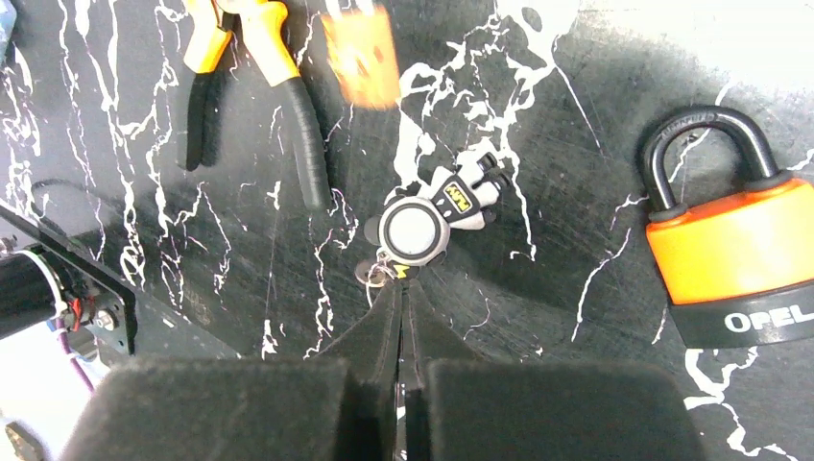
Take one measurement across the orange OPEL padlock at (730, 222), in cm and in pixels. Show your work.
Actual size ≈ 7.2 cm
Edges: (719, 106), (742, 347)
Apparent size = sqrt((742 - 719)^2 + (347 - 106)^2) = 242 px
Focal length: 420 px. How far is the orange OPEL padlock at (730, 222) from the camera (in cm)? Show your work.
Distance from the camera = focal length * actual size / apparent size = 420 * 7.2 / 242 = 12.5 cm
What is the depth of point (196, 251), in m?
0.269
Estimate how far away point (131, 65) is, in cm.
23.6
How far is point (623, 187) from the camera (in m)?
0.145
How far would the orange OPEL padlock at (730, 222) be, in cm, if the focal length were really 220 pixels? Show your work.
Distance from the camera = focal length * actual size / apparent size = 220 * 7.2 / 242 = 6.5 cm
